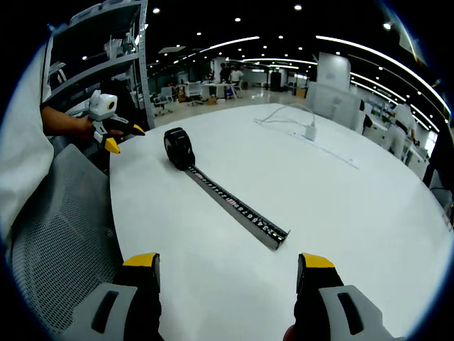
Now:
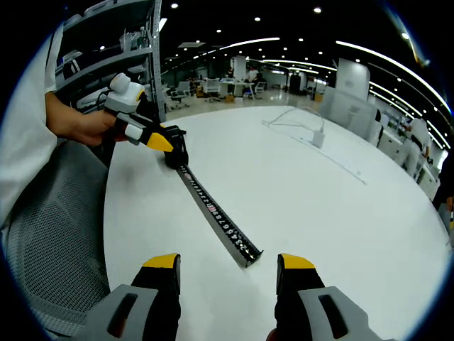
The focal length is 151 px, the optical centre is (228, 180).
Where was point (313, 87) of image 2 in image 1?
[293, 83]
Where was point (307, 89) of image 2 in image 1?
[288, 84]
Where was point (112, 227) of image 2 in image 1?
[127, 235]
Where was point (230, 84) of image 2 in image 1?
[212, 86]
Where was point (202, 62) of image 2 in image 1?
[182, 67]
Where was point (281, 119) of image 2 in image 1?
[273, 117]
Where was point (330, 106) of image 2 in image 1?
[313, 100]
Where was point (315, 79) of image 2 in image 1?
[295, 75]
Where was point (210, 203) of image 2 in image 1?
[228, 197]
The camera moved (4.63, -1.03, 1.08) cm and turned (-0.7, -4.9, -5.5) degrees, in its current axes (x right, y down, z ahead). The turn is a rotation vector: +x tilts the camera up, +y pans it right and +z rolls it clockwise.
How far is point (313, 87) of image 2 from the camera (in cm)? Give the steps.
In image 1: (293, 83)
Lens distortion: too large to triangulate
Estimated depth ≈ 420.3 cm
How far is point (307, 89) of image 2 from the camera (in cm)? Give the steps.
In image 1: (288, 84)
Lens distortion: too large to triangulate
Estimated depth ≈ 438.4 cm
